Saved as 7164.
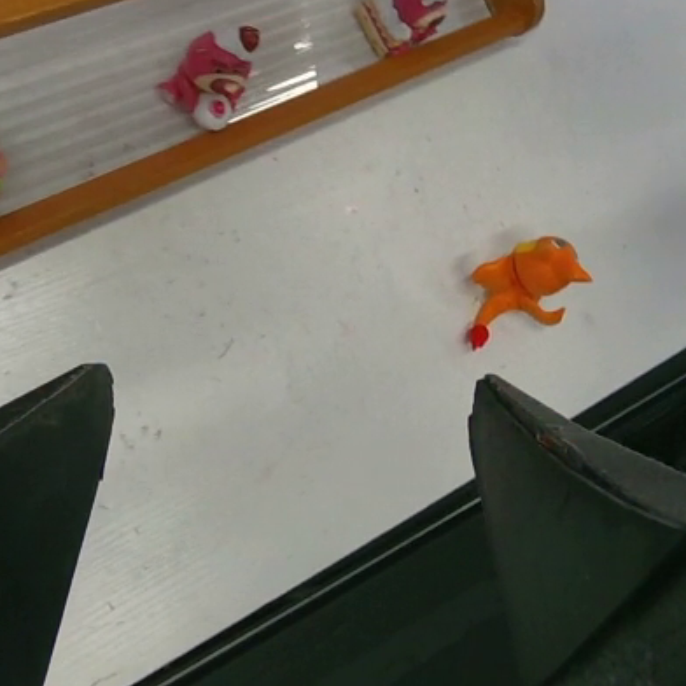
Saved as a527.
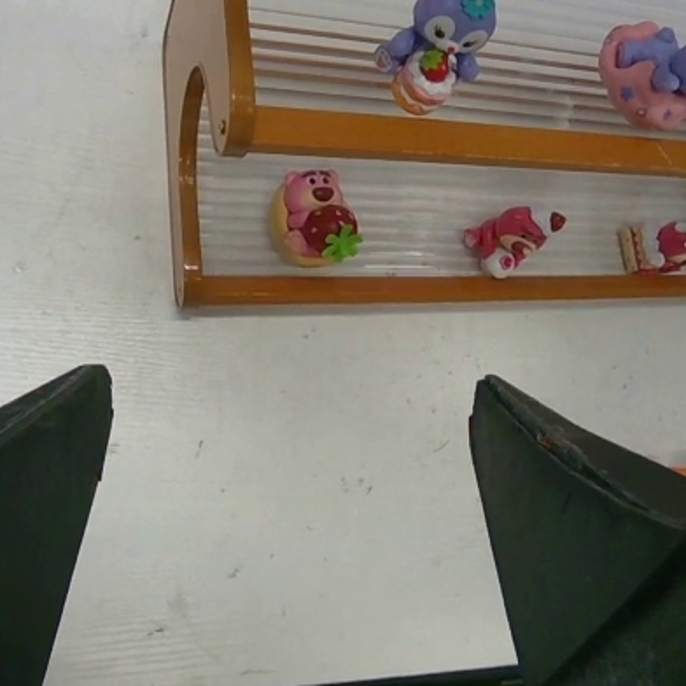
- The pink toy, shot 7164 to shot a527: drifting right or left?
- Right
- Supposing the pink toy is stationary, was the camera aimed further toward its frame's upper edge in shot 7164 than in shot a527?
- No
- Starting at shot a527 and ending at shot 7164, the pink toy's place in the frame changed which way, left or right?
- Left
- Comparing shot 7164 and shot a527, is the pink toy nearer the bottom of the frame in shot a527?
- Yes
